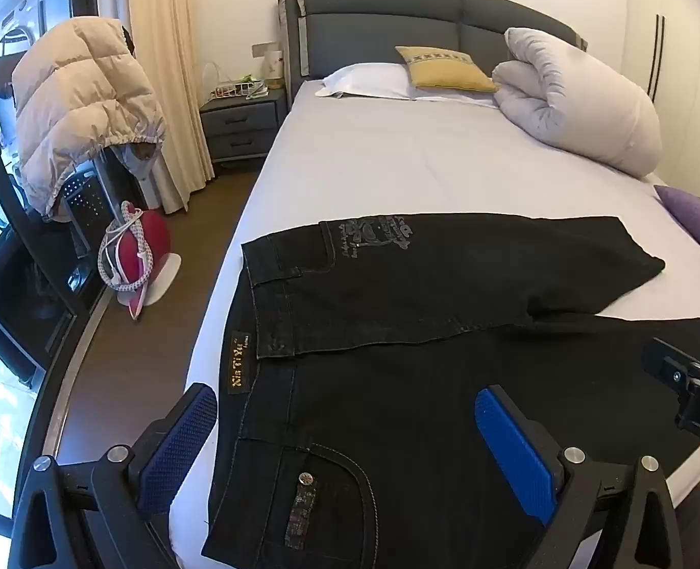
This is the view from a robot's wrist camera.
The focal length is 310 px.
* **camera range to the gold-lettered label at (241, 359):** 31.5 cm
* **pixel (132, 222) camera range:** 103.6 cm
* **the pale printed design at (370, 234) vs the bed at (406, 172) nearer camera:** the pale printed design
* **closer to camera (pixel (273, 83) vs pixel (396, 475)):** pixel (396, 475)
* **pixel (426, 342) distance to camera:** 33.8 cm
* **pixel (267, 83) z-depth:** 180.3 cm
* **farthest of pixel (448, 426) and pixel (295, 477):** pixel (448, 426)
